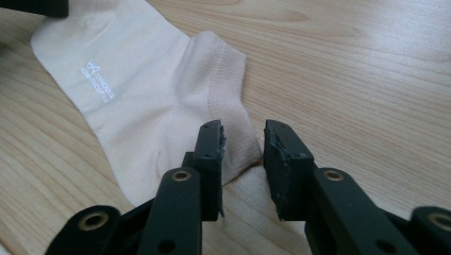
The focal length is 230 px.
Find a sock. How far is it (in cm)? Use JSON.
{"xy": [149, 80], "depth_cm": 14.3}
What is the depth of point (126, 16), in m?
0.17
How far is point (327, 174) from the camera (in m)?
0.07
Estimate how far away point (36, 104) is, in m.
0.15
